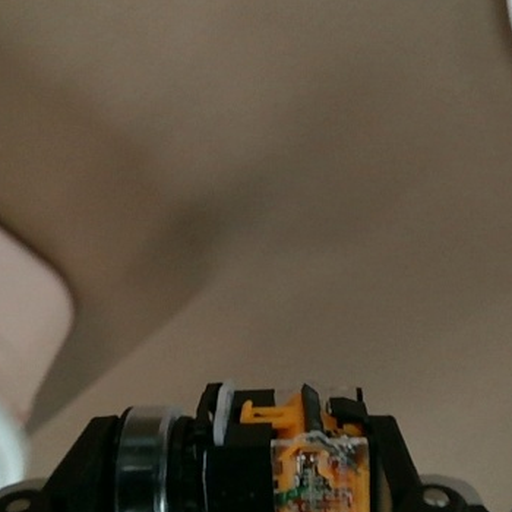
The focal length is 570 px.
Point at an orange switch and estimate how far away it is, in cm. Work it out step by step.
Location: (291, 479)
Opposite edges: (274, 486), (367, 456)
Size in pixels = sqrt((367 - 274)^2 + (486 - 456)^2) = 98 px
Actual size: about 2.3 cm
Distance from the camera = focal length * actual size / size in pixels = 570 * 2.3 / 98 = 13.4 cm
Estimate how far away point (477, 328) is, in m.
0.404
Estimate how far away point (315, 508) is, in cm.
13.1
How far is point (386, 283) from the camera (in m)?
0.392
